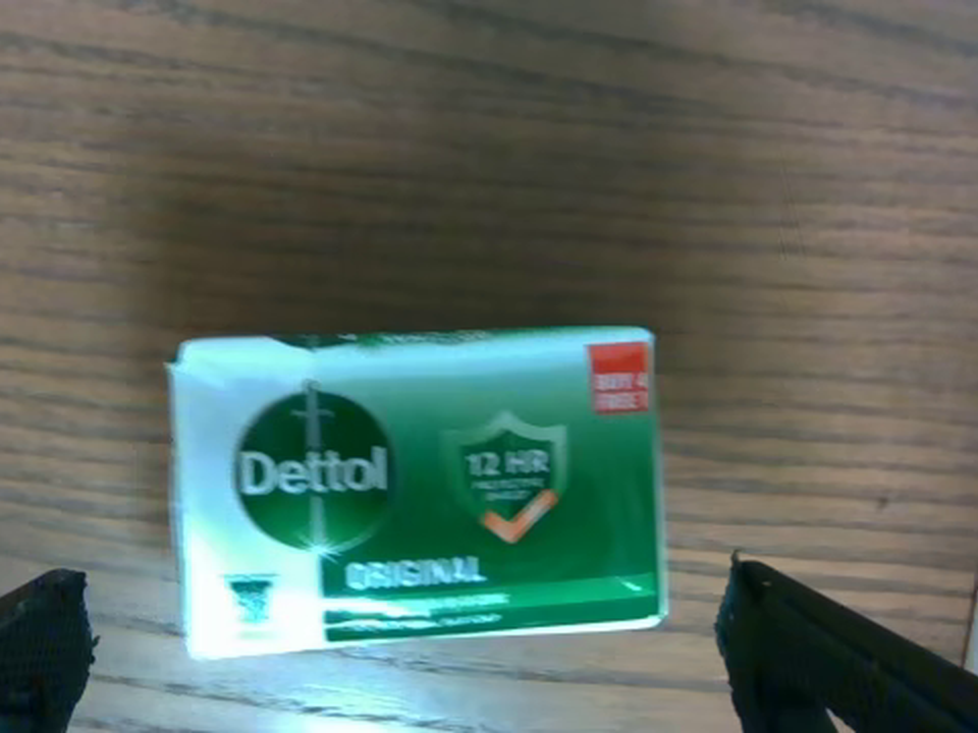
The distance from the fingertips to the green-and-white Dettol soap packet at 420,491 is 2cm.
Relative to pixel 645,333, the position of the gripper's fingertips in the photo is lower.
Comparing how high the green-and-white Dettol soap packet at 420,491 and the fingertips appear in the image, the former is higher.
